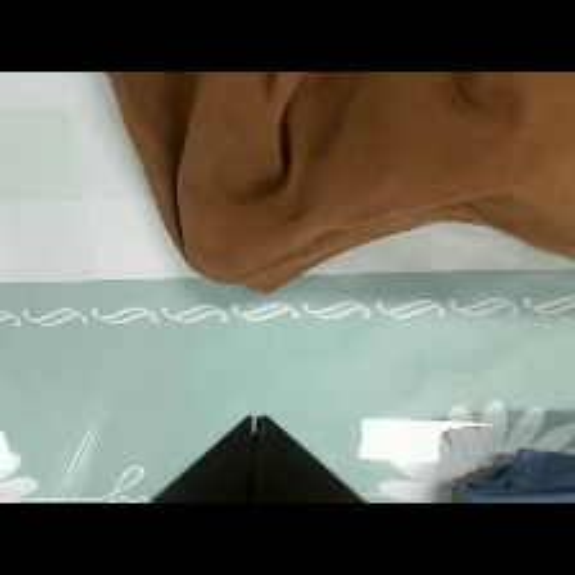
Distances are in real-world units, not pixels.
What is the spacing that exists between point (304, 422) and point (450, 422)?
0.085 metres

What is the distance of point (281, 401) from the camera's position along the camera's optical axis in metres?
0.338

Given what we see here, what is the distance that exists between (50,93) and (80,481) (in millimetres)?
225

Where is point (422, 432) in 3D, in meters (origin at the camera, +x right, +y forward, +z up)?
(0.101, 0.345, -0.066)

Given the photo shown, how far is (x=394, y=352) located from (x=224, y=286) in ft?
0.328

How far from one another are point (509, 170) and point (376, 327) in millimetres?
102

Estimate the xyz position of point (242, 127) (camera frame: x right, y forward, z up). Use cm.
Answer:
(-0.3, 26.5, 8.7)

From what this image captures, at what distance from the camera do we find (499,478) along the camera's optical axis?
346 mm

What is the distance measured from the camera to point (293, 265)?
0.955ft

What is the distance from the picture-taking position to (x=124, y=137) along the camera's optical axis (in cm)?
27.7

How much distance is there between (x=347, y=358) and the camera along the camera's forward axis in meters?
0.326

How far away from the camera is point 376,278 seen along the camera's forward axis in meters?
0.306

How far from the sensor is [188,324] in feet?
1.047

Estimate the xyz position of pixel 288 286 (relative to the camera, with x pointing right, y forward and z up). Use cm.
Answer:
(2.1, 30.9, 1.7)

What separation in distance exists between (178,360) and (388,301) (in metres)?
0.119

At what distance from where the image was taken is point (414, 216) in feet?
0.929

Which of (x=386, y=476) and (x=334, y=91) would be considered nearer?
(x=334, y=91)

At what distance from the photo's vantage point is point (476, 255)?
0.979 ft

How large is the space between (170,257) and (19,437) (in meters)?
0.150
